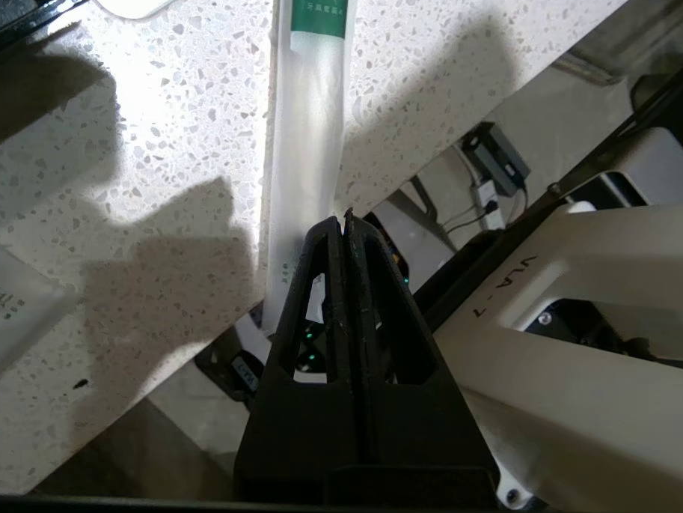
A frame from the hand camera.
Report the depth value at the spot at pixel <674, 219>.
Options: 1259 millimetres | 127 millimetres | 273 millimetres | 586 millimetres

273 millimetres

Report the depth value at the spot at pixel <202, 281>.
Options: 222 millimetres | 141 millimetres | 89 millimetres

222 millimetres

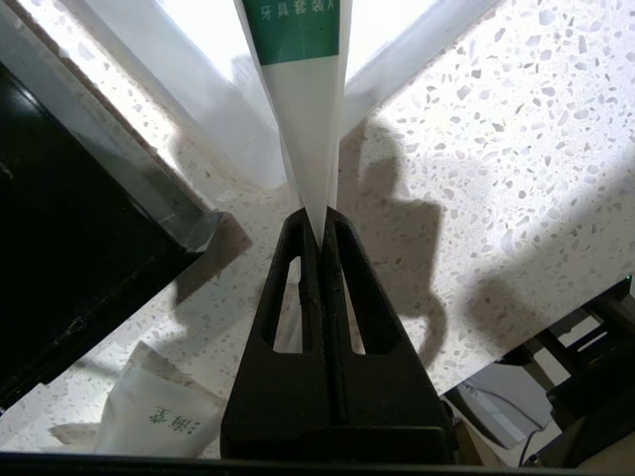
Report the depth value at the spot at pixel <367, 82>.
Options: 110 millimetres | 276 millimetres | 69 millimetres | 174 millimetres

174 millimetres

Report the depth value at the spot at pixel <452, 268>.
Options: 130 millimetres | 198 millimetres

198 millimetres

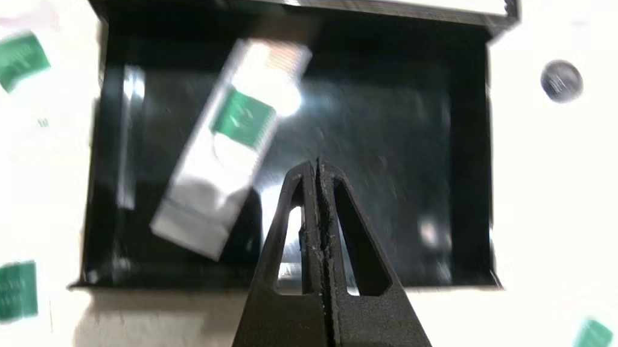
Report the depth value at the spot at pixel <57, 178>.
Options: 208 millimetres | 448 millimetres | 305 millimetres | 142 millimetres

208 millimetres

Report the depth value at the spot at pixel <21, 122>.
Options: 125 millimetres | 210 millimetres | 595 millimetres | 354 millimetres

210 millimetres

